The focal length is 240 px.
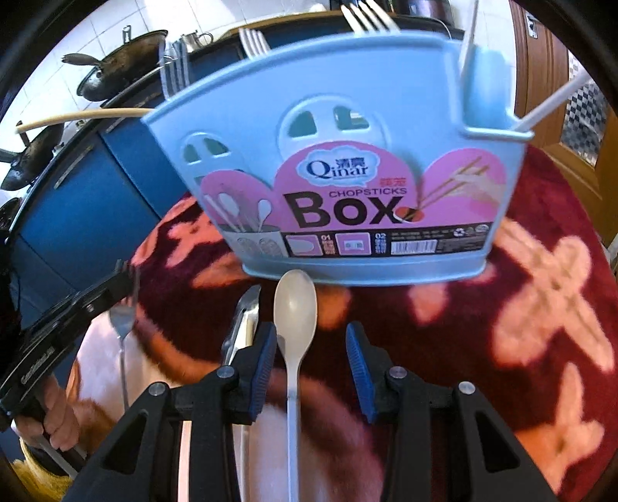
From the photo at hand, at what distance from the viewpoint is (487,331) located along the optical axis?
0.11 m

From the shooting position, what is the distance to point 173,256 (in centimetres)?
22.7

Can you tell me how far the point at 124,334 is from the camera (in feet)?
0.43

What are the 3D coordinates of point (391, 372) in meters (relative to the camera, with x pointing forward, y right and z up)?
(0.077, 0.030, -0.038)

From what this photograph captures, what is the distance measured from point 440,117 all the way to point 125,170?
62.1cm

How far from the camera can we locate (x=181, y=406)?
63mm

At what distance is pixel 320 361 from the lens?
125 mm

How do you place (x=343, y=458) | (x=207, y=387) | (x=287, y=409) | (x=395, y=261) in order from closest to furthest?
(x=207, y=387) → (x=343, y=458) → (x=287, y=409) → (x=395, y=261)

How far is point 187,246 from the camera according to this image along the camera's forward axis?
0.763 feet

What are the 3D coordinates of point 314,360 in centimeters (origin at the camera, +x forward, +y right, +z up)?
(12.7, 0.3, -5.2)

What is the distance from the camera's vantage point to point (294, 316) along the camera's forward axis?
0.14 m

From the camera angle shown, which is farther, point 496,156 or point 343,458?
point 343,458

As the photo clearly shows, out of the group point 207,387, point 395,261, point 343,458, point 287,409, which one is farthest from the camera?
point 395,261

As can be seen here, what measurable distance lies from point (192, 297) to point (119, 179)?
488 millimetres

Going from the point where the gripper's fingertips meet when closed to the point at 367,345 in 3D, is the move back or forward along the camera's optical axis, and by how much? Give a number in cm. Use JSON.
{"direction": "back", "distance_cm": 3.3}

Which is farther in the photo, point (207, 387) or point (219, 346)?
point (219, 346)

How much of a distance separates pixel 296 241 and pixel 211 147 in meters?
0.07

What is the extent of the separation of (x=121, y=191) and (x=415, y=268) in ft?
2.07

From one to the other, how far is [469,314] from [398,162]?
10.1cm

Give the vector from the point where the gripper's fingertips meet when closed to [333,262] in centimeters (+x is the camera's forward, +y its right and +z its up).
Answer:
(1.6, 1.3, 4.0)

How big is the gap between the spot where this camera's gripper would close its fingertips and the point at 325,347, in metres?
0.01

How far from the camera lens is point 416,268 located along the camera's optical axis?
0.445 ft

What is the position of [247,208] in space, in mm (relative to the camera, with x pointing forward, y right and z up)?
(121, -33, 31)

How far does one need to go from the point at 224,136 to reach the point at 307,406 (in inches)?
5.40

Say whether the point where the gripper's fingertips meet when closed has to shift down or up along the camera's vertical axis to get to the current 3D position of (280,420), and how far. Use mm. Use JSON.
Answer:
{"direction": "down", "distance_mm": 45}

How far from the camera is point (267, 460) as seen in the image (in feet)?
0.31
